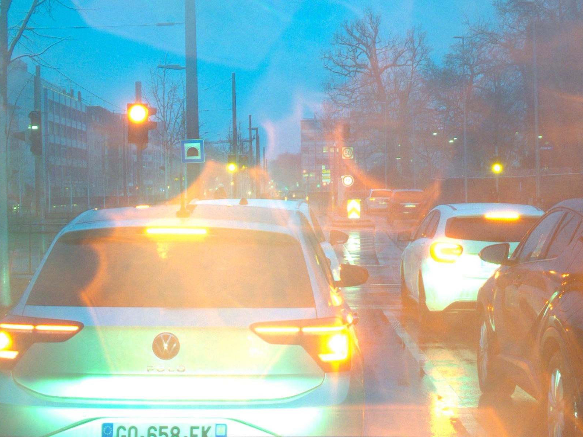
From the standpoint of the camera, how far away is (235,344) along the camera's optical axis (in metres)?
5.15

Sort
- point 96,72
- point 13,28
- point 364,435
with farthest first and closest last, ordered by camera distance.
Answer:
point 96,72 > point 13,28 > point 364,435

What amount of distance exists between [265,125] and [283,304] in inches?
1052

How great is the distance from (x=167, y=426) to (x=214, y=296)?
0.56 meters

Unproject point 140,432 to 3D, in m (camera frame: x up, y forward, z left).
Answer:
(-0.87, 5.11, 0.62)

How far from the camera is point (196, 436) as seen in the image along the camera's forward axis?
16.8ft

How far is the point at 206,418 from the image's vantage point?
203 inches

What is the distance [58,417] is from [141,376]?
38cm

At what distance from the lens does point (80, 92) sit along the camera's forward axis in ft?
103

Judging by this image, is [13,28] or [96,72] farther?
[96,72]

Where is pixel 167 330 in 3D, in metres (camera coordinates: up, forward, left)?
(-0.46, 5.18, 0.52)

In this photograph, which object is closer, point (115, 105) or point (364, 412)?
point (364, 412)

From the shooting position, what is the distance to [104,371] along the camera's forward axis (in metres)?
5.18

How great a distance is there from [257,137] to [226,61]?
6.78 ft

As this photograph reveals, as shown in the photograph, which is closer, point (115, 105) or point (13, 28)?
point (13, 28)

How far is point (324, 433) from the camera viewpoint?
16.9 feet

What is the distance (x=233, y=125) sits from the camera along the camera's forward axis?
3182 cm

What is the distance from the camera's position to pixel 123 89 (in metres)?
31.5

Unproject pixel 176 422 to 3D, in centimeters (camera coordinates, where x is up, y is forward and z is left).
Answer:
(-83, 513, 47)

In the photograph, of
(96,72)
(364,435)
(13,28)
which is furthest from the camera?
(96,72)

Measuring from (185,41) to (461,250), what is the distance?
62.2ft

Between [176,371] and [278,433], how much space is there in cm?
49

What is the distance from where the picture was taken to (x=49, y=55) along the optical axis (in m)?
14.5
